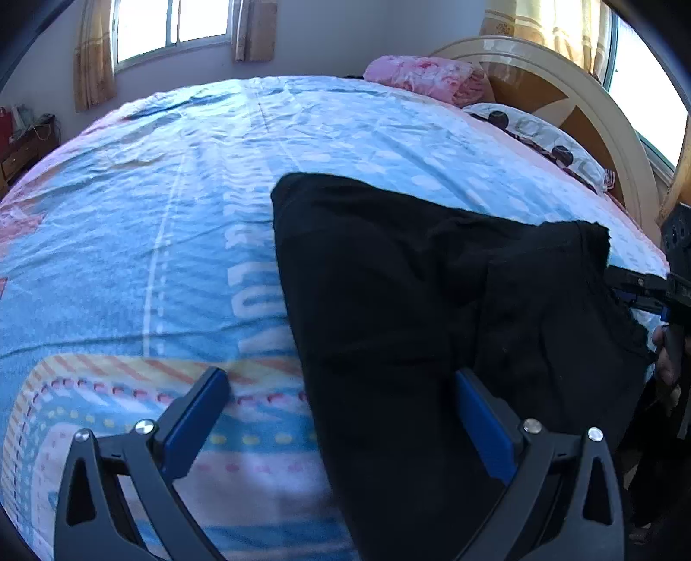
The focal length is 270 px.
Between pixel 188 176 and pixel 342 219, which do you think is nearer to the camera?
pixel 342 219

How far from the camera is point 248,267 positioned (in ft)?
0.462

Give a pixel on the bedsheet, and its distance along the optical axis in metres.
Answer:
(151, 216), 0.167 metres

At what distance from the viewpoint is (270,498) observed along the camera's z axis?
0.077 m

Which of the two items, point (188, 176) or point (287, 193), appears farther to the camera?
point (188, 176)

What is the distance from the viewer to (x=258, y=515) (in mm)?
71

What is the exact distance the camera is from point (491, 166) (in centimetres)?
31.6

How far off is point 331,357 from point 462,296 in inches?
2.86

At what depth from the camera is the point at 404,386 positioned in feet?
0.300

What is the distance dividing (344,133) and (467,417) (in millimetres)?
351

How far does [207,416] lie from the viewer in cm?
8.3

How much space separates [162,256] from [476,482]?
0.679 ft

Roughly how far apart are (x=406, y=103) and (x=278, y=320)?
0.759 meters

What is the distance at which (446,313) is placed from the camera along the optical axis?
4.64 inches

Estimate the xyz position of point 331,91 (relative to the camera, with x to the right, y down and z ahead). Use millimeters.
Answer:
(-15, -586, 592)

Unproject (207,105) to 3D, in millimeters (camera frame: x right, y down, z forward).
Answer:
(-280, -410, 411)

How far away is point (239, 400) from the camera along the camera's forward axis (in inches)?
4.00

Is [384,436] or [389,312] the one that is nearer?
[384,436]
